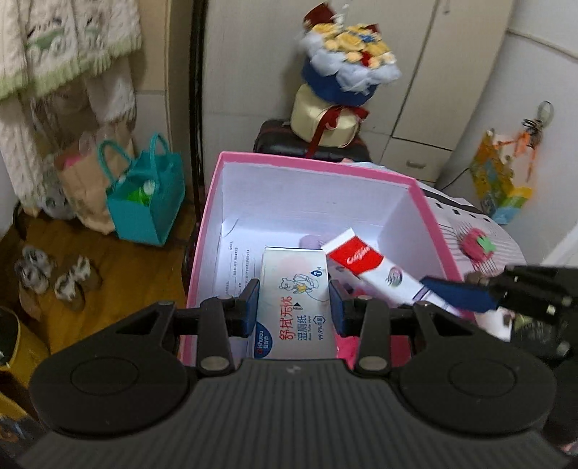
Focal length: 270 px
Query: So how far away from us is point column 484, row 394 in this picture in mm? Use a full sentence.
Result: Point column 484, row 394 is at a depth of 39 mm.
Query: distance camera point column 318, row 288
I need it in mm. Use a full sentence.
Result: Looking through the camera, point column 318, row 288 is about 155 mm away.
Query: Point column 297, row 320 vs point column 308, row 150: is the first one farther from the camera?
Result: no
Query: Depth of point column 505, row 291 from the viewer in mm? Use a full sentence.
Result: Along the camera's viewing axis, point column 505, row 291 is 126 mm out.
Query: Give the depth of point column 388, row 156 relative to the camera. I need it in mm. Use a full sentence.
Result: The depth at point column 388, row 156 is 1053 mm.
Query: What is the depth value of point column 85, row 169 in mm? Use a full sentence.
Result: The camera sees point column 85, row 169 at a depth of 677 mm.
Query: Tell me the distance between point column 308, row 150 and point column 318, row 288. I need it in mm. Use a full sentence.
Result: Going straight from point column 308, row 150 to point column 318, row 288 covers 635 mm.
